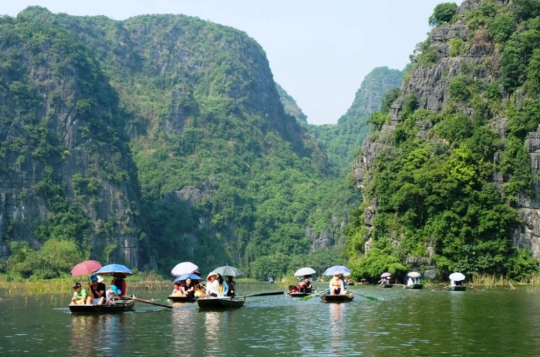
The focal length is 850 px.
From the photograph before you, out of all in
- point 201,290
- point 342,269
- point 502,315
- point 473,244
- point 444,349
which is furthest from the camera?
point 473,244

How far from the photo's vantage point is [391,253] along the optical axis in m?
76.6

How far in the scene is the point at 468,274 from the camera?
2832 inches

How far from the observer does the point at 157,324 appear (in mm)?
32094

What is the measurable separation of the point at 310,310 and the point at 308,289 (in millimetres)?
13031

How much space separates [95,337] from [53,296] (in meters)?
28.3

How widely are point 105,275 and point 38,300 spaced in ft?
35.4

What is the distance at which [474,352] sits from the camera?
23.5 metres

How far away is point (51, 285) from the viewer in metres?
69.3

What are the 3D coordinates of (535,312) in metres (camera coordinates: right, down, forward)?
(11.35, 5.72, 36.38)

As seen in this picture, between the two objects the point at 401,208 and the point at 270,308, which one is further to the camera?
the point at 401,208

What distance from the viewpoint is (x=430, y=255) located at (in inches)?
2948

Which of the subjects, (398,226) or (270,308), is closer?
(270,308)

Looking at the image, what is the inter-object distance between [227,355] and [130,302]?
15.7 meters

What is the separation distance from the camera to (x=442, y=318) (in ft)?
111

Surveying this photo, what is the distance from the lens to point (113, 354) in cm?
2361

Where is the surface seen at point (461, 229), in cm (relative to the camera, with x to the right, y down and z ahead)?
(1654, 443, 7362)

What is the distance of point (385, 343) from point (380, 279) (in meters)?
46.8

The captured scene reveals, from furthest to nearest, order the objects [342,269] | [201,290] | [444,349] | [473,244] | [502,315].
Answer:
1. [473,244]
2. [342,269]
3. [201,290]
4. [502,315]
5. [444,349]

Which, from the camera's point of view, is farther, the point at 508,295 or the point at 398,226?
the point at 398,226

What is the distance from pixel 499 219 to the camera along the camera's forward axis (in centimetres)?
7319

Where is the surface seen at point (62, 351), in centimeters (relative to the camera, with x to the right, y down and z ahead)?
(-590, 493, 2422)

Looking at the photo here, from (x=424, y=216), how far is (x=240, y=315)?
145 feet
